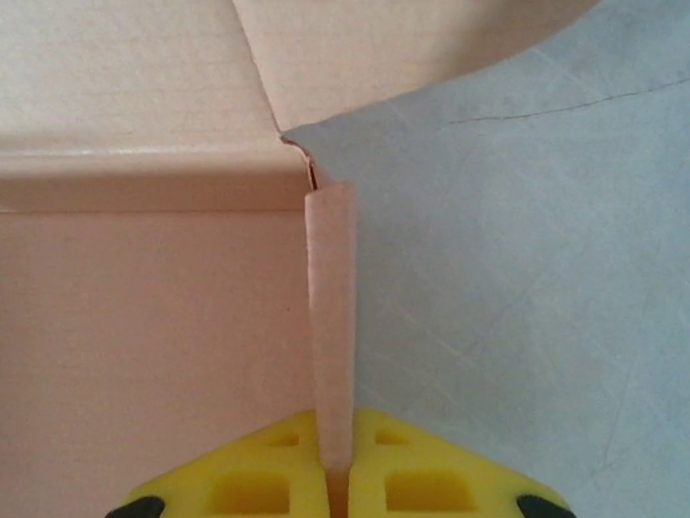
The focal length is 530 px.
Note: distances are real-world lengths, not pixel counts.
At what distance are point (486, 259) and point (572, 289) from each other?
1.8 centimetres

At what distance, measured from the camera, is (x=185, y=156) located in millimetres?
107

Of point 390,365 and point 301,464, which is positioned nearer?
point 301,464

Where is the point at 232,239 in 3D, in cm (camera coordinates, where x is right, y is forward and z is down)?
(-2.4, 11.2, -0.4)

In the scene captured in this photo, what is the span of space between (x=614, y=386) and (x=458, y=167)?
0.055 m

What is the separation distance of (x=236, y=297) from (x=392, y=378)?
3.8 cm

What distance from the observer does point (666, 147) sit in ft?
0.336

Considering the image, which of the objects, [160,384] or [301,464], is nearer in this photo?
[301,464]

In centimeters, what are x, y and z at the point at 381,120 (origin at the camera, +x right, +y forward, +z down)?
(0.8, 10.8, -2.9)

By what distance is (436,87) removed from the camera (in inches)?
4.18

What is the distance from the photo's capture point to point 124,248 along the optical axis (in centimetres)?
11.4

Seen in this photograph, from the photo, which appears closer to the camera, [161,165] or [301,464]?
[301,464]

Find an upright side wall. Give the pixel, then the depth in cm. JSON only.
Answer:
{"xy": [332, 309], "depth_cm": 7.3}

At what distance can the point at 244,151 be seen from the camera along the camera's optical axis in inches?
4.17

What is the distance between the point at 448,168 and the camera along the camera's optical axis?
10.8 cm

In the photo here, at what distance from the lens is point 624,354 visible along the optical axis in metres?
0.108

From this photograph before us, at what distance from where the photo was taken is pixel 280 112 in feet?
0.348

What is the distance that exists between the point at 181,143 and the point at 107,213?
0.079ft
